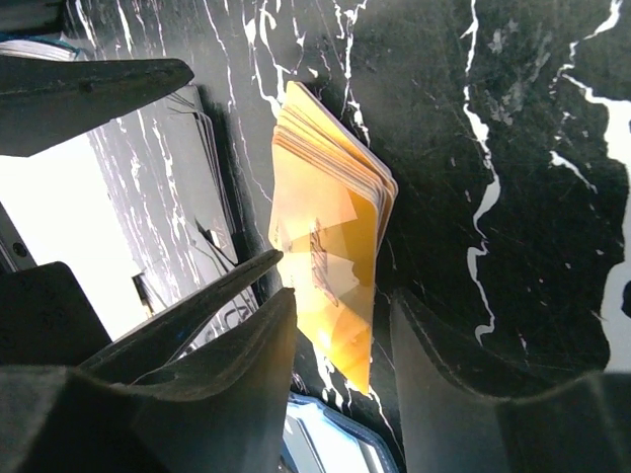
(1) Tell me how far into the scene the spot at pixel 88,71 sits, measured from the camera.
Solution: 0.143 m.
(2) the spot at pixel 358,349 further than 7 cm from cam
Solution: Yes.
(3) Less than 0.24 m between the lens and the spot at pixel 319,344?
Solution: Yes.
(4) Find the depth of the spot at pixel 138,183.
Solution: 0.460 m.
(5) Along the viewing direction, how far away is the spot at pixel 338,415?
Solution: 0.220 m.
